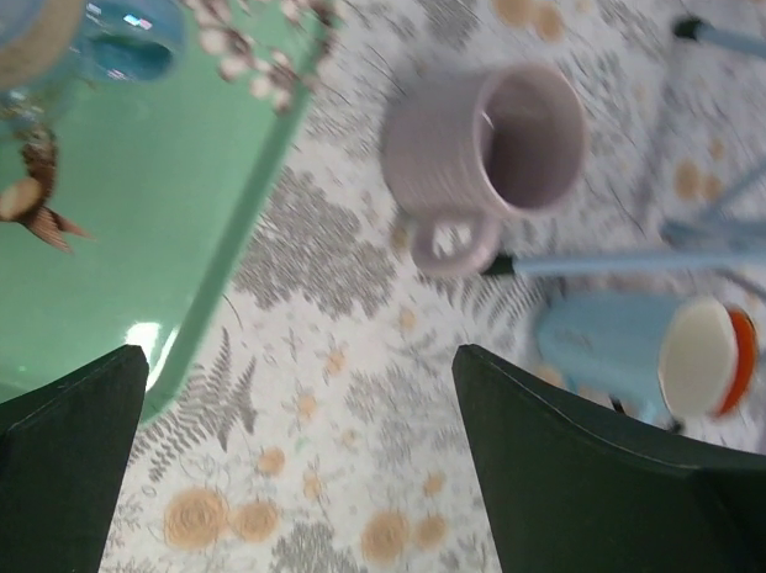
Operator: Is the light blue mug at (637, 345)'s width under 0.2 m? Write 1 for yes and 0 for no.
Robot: 1
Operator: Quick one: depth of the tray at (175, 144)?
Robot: 0.299 m
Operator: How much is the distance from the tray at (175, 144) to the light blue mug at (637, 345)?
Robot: 0.317 m
